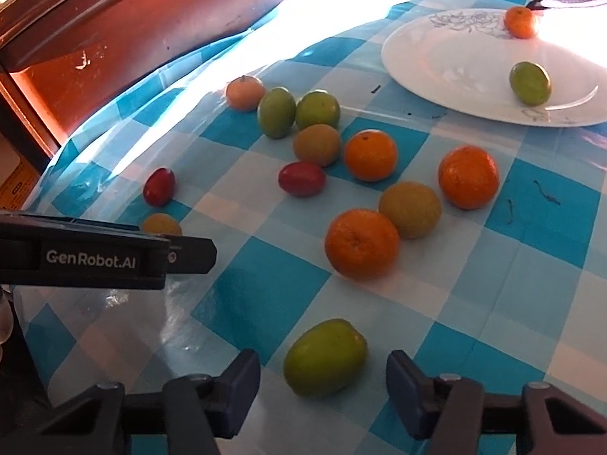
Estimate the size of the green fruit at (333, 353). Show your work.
True size ~ 3.5 cm
Opposite edges: (289, 386), (361, 334)
Size in pixels = sqrt((361 - 289)**2 + (386 - 334)**2) = 89 px
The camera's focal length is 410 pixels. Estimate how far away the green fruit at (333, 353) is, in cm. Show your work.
Distance = focal length * true size / size in pixels = 410 * 3.5 / 89 = 16.1 cm
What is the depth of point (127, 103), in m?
0.36
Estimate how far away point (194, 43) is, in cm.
39.6
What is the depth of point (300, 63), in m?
0.33
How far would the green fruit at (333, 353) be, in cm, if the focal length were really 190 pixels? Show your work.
Distance = focal length * true size / size in pixels = 190 * 3.5 / 89 = 7.5 cm
